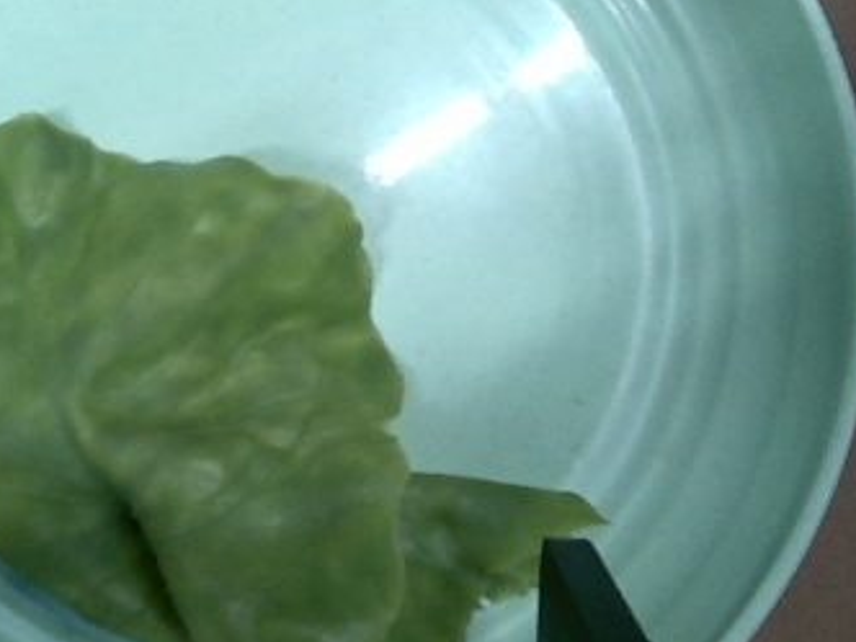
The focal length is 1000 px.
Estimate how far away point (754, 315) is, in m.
0.179
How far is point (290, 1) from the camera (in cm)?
18.7
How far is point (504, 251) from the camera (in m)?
0.183
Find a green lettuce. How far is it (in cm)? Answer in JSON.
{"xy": [122, 362], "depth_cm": 15.9}
